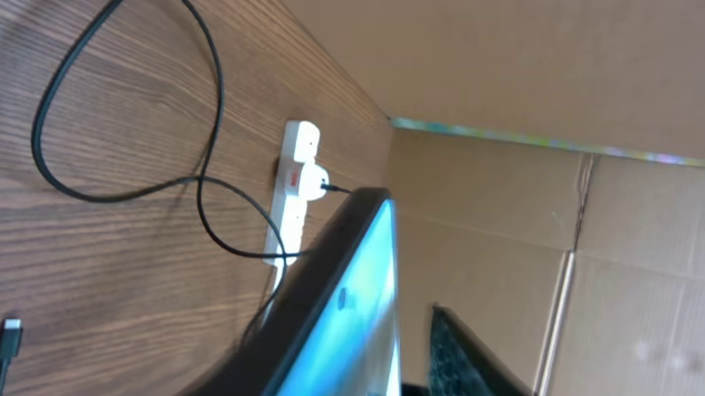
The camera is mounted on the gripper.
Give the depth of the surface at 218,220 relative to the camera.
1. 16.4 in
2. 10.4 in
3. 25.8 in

1. 16.4 in

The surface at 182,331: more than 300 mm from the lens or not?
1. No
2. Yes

2. Yes

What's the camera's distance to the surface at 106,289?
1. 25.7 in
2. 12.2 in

2. 12.2 in

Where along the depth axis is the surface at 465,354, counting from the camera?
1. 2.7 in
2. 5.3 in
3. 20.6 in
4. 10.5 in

1. 2.7 in

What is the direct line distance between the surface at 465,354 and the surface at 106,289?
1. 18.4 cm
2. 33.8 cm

2. 33.8 cm

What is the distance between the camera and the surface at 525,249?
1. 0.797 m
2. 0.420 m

1. 0.797 m

